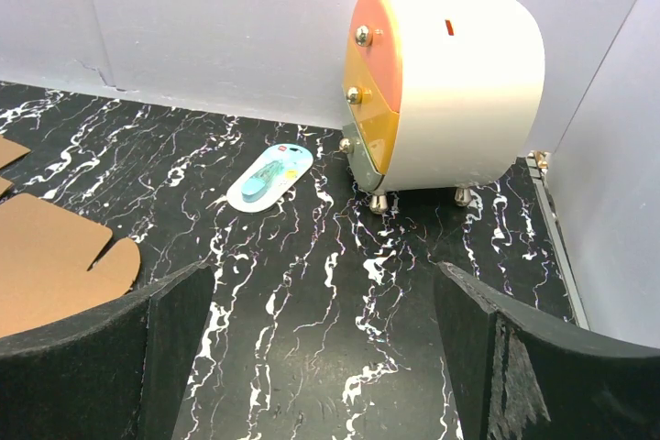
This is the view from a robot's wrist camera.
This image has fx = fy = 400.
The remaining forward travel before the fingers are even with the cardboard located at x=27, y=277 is 156mm.
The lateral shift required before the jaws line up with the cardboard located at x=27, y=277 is 336mm to the left.
